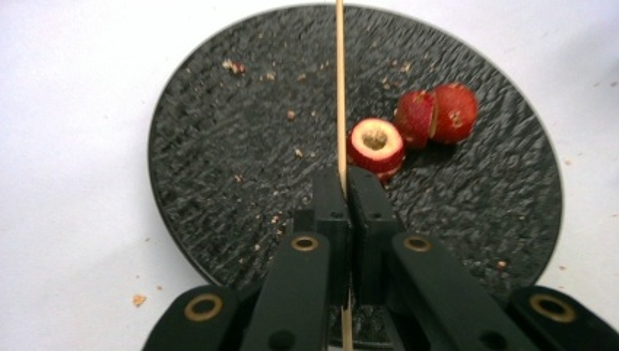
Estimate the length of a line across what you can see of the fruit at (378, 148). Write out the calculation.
Actual size ≈ 2.8 cm
Edges: (352, 132), (402, 162)
Size in pixels = √((402 − 352)² + (162 − 132)²) = 58 px
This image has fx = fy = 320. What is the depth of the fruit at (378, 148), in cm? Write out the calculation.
Distance = focal length × actual size / size in pixels = 320 × 2.8 / 58 = 15.4 cm
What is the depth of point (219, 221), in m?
0.135
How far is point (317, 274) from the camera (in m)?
0.061
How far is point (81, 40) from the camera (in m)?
0.207
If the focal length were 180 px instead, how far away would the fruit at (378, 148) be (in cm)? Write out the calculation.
Distance = focal length × actual size / size in pixels = 180 × 2.8 / 58 = 8.7 cm
